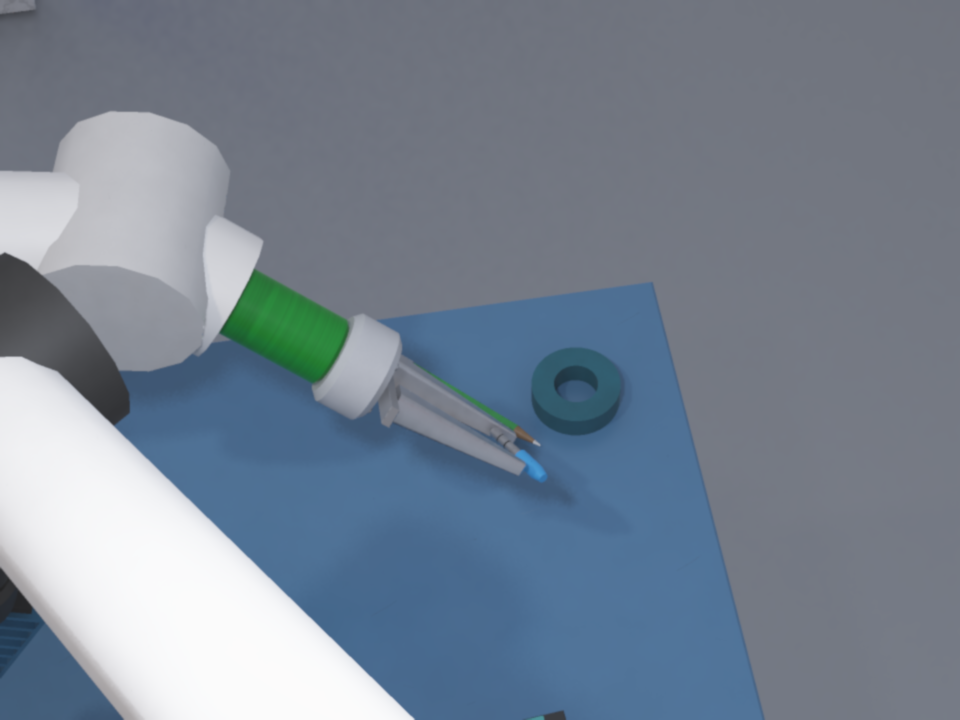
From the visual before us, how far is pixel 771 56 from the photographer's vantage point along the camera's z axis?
286.8 centimetres

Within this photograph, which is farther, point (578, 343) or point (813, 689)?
point (813, 689)

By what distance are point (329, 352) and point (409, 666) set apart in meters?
0.239

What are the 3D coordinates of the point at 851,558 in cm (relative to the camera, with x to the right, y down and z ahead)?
(44.6, 23.9, 239.7)

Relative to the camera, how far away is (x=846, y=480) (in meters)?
2.459

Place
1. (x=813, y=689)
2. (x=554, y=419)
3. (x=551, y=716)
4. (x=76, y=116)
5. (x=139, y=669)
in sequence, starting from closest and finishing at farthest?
1. (x=139, y=669)
2. (x=551, y=716)
3. (x=554, y=419)
4. (x=813, y=689)
5. (x=76, y=116)

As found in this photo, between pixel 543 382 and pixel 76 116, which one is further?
pixel 76 116

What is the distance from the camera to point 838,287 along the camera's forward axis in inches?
103.49

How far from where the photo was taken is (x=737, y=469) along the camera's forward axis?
97.32 inches

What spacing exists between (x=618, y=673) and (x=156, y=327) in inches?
15.39

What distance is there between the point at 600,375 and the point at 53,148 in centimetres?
154.9

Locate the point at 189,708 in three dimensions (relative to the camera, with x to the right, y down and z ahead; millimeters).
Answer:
(-102, 123, 703)

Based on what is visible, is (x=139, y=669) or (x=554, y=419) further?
(x=554, y=419)

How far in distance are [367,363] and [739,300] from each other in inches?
57.11

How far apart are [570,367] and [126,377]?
32.9cm

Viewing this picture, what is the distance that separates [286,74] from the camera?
2.870m

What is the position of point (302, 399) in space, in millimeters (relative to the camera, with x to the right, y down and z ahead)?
(-130, 29, 1462)

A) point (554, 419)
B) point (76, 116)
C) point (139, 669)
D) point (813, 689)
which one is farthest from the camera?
point (76, 116)

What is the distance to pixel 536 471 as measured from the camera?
127.4cm

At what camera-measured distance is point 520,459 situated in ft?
4.146

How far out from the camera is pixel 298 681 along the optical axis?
0.690 m

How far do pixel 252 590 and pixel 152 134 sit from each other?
52.3 cm

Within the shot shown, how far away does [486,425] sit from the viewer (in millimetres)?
1308
